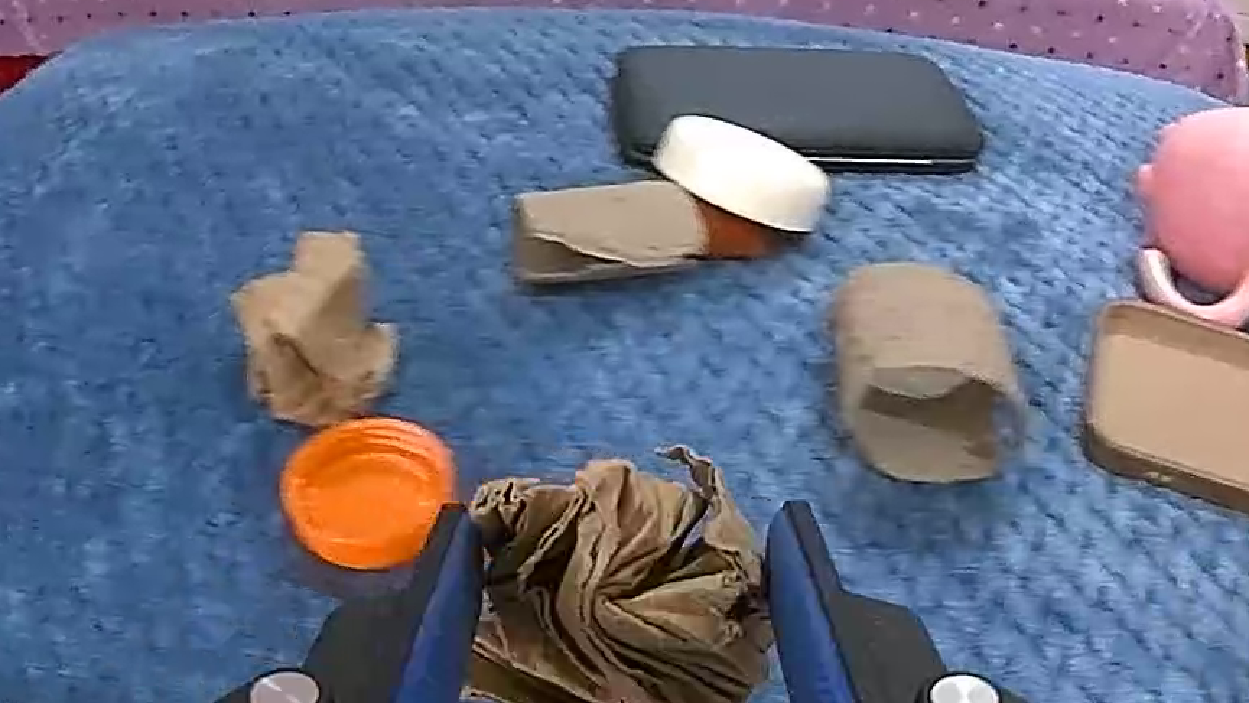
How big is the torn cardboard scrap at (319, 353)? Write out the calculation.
Real size ≈ 4.2 cm
Edges: (286, 267), (346, 419)
Size in the image = √((346 − 286)² + (419 − 267)²) = 163 px
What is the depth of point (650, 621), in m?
0.113
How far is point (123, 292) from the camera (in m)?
0.268
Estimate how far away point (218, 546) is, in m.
0.195
